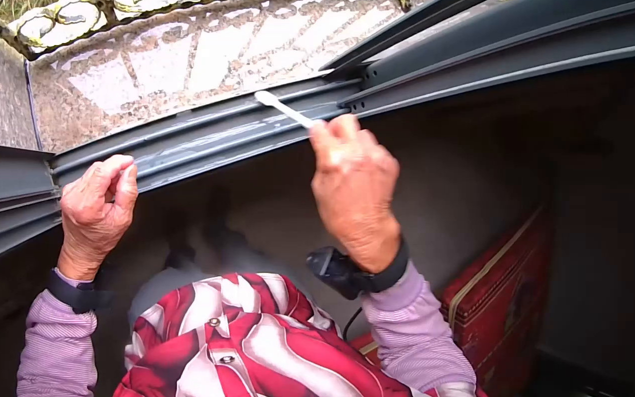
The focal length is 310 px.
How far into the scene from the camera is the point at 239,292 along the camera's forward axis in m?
0.355

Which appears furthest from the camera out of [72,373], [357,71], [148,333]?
[357,71]

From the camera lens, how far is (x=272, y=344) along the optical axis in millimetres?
255

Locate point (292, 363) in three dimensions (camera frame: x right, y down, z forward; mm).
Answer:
(-14, 136, 226)

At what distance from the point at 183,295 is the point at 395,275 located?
26.7 centimetres

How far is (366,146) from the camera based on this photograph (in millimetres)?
263

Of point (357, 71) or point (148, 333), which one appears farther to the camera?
point (357, 71)

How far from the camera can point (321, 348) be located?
0.251 meters

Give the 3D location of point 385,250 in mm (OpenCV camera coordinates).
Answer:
(62, 46, 270)

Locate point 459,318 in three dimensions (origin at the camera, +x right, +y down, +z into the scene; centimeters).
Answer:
(67.3, 54.6, 122.9)

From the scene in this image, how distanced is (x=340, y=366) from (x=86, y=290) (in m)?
0.254

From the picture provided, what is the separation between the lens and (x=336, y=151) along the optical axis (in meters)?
0.251

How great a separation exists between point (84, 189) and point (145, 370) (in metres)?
0.168

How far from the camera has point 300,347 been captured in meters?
0.252

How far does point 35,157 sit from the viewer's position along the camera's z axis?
22.9 cm

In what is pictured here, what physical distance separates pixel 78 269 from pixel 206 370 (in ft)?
0.528

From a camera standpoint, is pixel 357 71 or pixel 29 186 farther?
pixel 357 71

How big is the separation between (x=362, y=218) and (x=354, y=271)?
63 mm

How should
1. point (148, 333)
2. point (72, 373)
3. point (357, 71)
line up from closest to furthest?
point (72, 373), point (148, 333), point (357, 71)

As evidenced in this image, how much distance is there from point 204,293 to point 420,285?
255 millimetres

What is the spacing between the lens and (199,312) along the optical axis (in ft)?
1.067

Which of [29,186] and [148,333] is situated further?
[148,333]

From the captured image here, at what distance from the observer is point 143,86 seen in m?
0.312
